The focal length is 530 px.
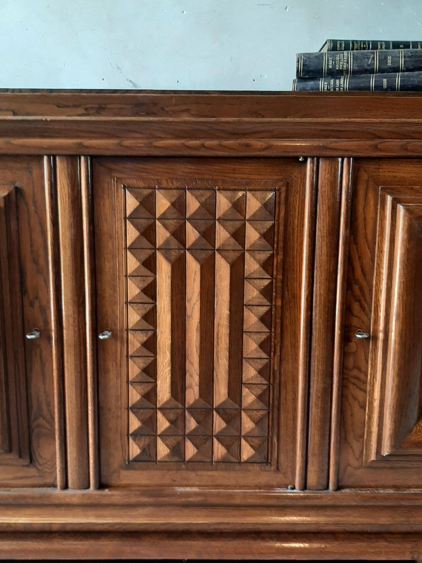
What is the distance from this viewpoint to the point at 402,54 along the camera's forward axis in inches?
31.0

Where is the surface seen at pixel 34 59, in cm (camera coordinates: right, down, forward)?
(-34, -42, 104)

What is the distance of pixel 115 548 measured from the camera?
2.23 ft

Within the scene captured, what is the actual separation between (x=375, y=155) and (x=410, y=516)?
468 millimetres

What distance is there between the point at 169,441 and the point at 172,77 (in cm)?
71

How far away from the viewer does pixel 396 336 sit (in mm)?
657

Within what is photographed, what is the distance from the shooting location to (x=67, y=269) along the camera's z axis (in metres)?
0.66

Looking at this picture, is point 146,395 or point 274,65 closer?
point 146,395

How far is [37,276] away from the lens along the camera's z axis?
26.2 inches

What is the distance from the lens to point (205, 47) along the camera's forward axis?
105 centimetres

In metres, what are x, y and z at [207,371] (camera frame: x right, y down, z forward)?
(0.00, 0.12, 0.67)

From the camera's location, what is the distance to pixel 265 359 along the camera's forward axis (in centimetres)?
67

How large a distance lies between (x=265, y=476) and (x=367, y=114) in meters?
0.47

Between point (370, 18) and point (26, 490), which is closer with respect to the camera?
point (26, 490)

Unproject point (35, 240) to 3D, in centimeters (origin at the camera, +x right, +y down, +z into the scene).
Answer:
(-22, -5, 66)

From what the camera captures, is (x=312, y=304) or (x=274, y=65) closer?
(x=312, y=304)

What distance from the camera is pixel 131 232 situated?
65 cm

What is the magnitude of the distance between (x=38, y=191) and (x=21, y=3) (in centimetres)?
59

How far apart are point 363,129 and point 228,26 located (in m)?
0.53

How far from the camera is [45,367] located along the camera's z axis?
0.68m

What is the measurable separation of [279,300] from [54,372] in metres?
0.30
